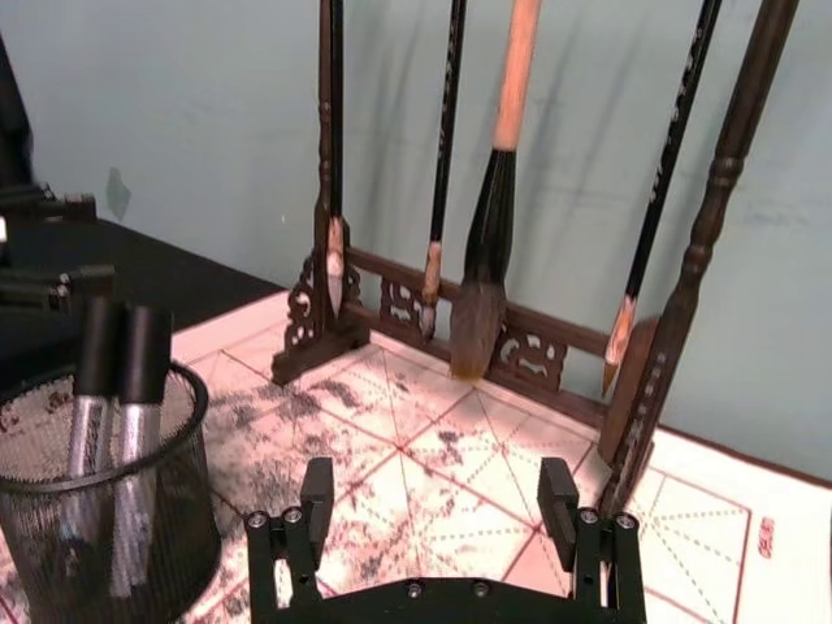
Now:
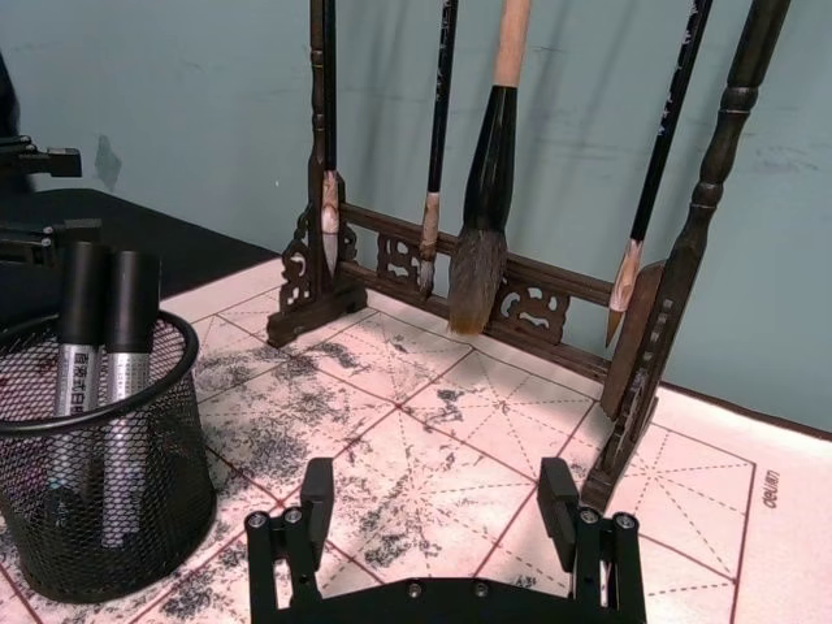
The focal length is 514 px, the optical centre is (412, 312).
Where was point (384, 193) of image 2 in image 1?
[387, 230]
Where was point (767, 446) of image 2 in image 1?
[763, 492]
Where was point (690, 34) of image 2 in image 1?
[679, 111]
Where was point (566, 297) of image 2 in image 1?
[563, 345]
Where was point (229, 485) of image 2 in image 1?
[233, 530]
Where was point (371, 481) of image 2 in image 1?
[372, 526]
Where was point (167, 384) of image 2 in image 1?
[178, 440]
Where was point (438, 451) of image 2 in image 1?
[439, 495]
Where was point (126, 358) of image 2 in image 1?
[139, 411]
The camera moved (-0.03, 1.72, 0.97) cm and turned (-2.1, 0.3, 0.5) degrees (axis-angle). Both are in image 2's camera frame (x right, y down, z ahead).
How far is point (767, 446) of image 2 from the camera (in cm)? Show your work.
In image 1: (763, 492)
Lens distortion: small
With the camera's turn undone = (763, 492) rotated by (2.1, -0.3, -0.5) degrees = (756, 468)
Disparity in y = 468 - 446 = 22 px
Pixels from centre = 468 - 312 = 156 px
Depth = (focal length * move down - pixels from centre * move ahead) / disparity = (514 * 1.72 - 156 * 0.97) / 22 = (884.08 - 151.32) / 22 = 732.76 / 22 = 33.3 cm
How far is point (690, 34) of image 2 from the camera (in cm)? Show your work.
In image 1: (679, 111)
Lens distortion: small
With the camera's turn undone = (679, 111) rotated by (2.1, -0.3, -0.5) degrees = (678, 87)
Disparity in y = 87 - 34 = 53 px
Pixels from centre = 87 - 312 = -225 px
Depth = (focal length * move down - pixels from centre * move ahead) / disparity = (514 * 1.72 - (-225) * 0.97) / 53 = (884.08 - (-218.25)) / 53 = 1102.33 / 53 = 20.8 cm
